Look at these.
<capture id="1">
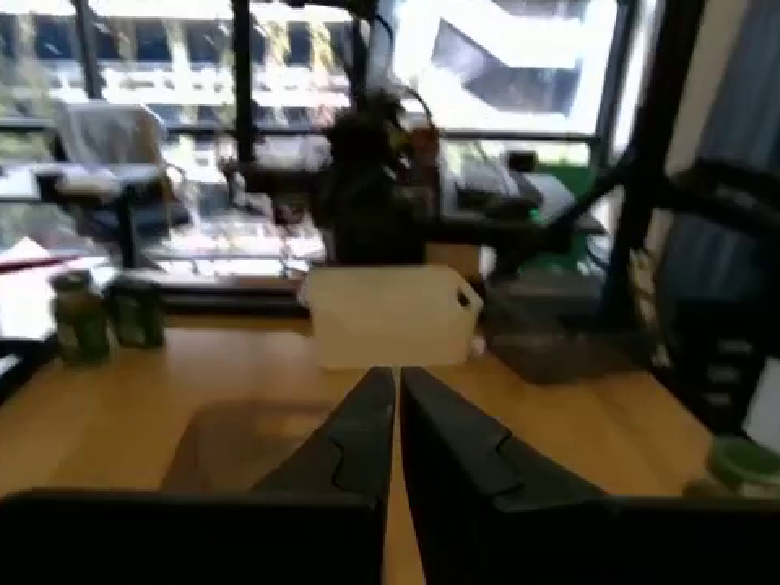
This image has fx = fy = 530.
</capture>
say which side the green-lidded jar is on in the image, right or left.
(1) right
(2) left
(2)
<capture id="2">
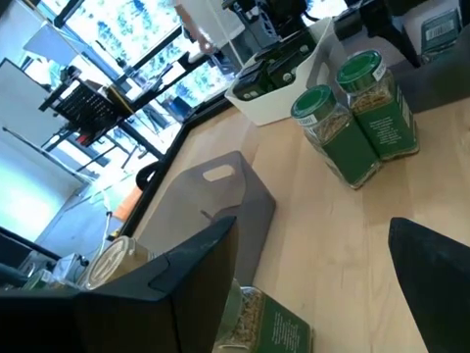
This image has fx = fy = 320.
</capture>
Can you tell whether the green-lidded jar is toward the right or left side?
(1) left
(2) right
(2)
